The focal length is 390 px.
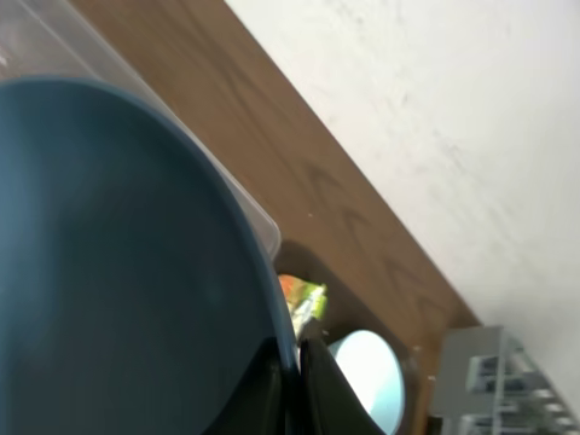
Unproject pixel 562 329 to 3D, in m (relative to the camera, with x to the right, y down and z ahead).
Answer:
(0.490, 0.201, 0.694)

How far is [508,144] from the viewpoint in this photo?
0.536m

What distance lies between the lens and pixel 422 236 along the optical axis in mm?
697

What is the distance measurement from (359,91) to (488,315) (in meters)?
0.499

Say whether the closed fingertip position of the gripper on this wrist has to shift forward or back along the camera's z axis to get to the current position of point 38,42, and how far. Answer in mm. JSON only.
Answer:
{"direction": "forward", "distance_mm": 235}

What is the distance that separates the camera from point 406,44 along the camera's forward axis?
51.3 cm

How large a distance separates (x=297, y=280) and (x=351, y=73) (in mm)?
319

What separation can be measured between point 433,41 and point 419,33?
20 mm

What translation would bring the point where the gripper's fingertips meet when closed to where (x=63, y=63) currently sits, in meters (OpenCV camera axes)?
(-0.193, -0.165, 0.239)

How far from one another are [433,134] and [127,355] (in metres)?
0.539

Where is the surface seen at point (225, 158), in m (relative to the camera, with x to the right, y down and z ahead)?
(-0.079, -0.072, 0.481)

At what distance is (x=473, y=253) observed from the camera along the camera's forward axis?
2.216 feet

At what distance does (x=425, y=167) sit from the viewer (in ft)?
2.007

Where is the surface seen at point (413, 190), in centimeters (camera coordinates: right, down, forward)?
(20.5, -4.5, 64.7)

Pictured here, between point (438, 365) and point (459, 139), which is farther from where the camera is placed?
point (438, 365)

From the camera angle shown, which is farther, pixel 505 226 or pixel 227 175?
pixel 505 226

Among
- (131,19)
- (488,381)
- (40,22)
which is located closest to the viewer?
(40,22)

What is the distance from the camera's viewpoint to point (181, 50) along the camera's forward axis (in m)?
0.496

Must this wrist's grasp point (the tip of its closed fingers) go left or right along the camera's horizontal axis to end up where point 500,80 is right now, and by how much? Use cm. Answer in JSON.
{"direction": "right", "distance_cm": 26.7}

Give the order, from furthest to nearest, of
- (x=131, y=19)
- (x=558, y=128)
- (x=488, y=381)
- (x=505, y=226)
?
1. (x=505, y=226)
2. (x=488, y=381)
3. (x=558, y=128)
4. (x=131, y=19)

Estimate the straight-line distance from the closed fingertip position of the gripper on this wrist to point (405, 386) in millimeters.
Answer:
519

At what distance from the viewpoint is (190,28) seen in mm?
519

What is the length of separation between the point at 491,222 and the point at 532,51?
265mm

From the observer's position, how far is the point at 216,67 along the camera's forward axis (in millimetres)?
526

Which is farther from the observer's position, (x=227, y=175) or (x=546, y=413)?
(x=546, y=413)

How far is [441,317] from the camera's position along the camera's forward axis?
2.236ft

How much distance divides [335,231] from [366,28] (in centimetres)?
28.0
